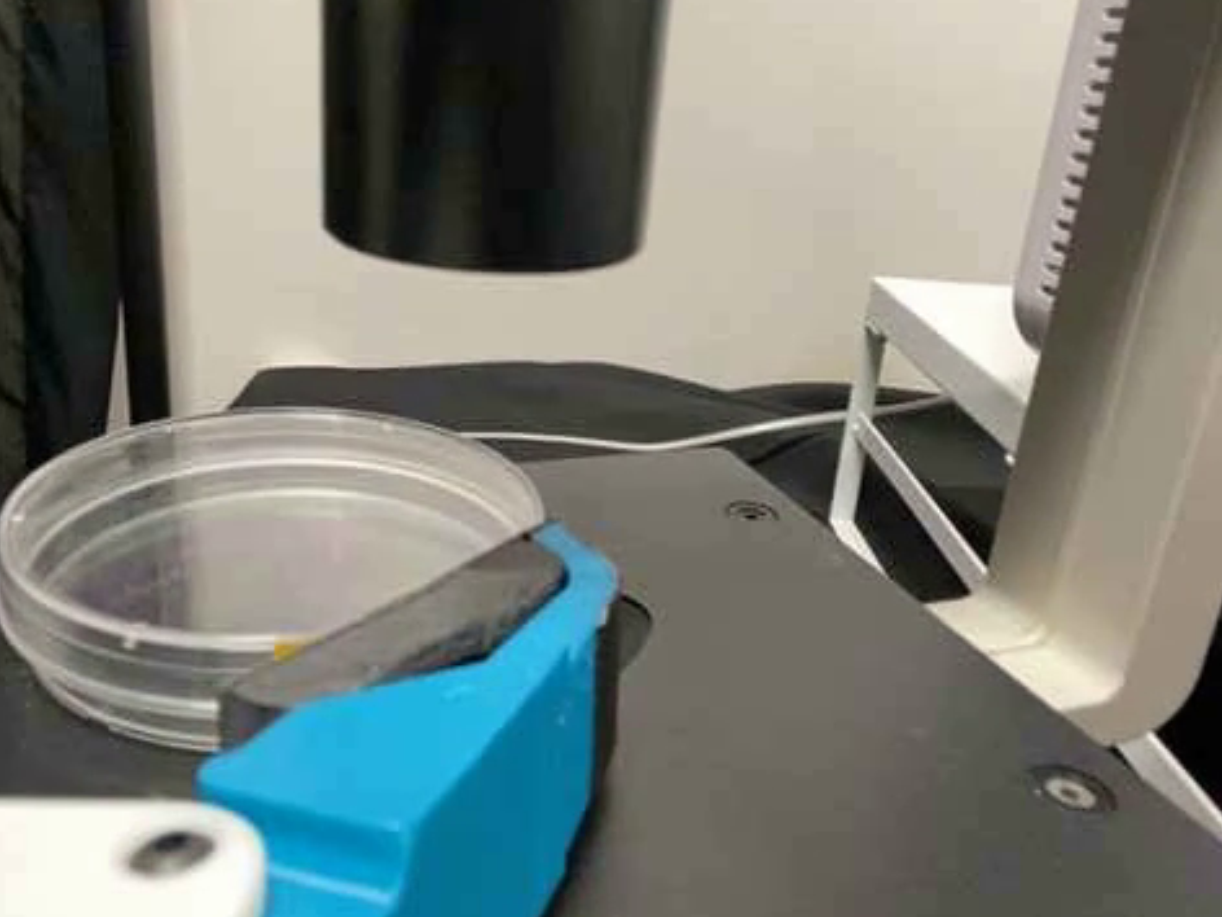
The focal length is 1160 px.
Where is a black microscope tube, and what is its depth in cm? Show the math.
Position in the image: (485, 50)
Edges: (324, 45), (661, 45)
Span in pixels = 661 − 324 = 337 px
Physical span ≈ 3.8 cm
Distance from the camera = focal length × physical span ÷ span in pixels = 1160 × 3.8 ÷ 337 = 13.1 cm
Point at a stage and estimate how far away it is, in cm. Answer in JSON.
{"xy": [847, 775], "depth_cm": 16.3}
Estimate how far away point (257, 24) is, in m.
0.680
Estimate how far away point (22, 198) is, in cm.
70.6
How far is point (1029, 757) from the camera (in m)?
0.170
